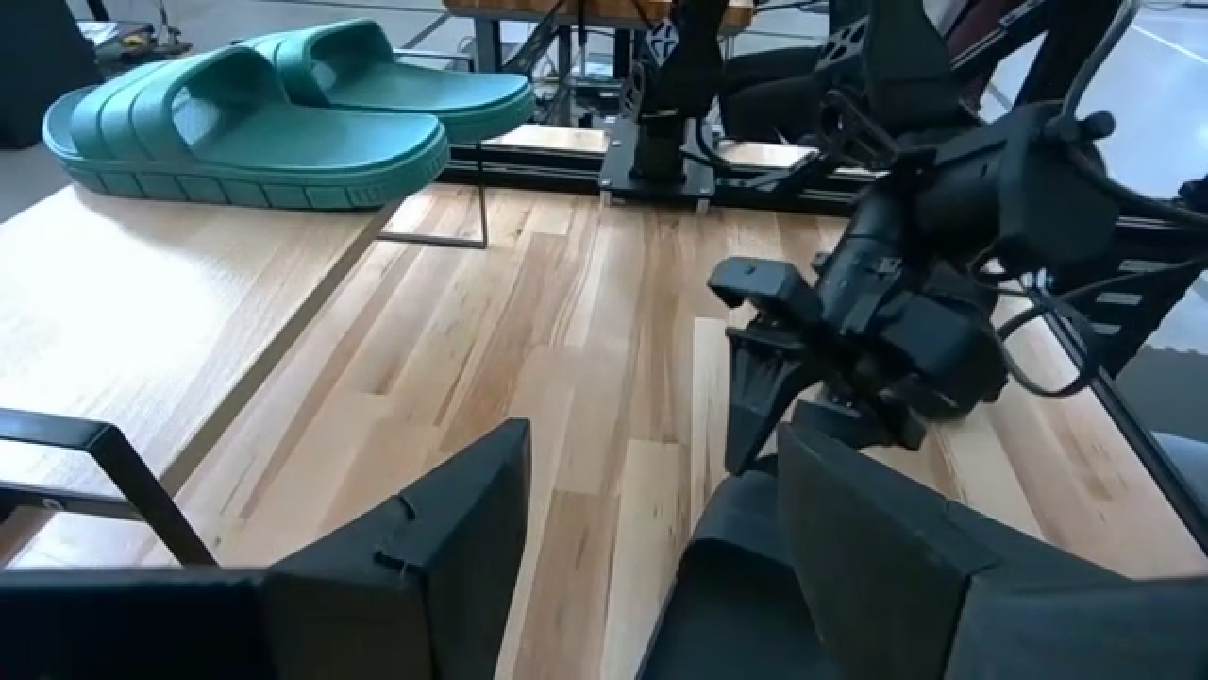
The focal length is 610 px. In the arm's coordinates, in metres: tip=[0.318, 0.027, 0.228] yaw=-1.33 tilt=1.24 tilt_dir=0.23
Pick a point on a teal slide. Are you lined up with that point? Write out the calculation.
Teal slide: pixel (308, 167)
Where the gripper would land, going straight down: below the picture
Offset right in the picture ≈ -0.179 m
Offset up in the picture ≈ 0.259 m
Picture right, in the arm's axes = (cos(yaw), sin(yaw)) = (cos(-1.33), sin(-1.33)) = (0.238, -0.971)
Picture up, in the arm's axes = (-sin(yaw), cos(yaw)) = (0.971, 0.238)
Move = offset right × picture right + offset up × picture up = -0.179 × (0.238, -0.971) + 0.259 × (0.971, 0.238) = (0.209, 0.235) m
New position = tip + move = (0.318, 0.027) + (0.209, 0.235) = (0.527, 0.262) m
Distance to move = √(0.209² + 0.235²) = 0.314 m
Lined up (within 0.02 m)? 0.314 ≥ 0.02, so no
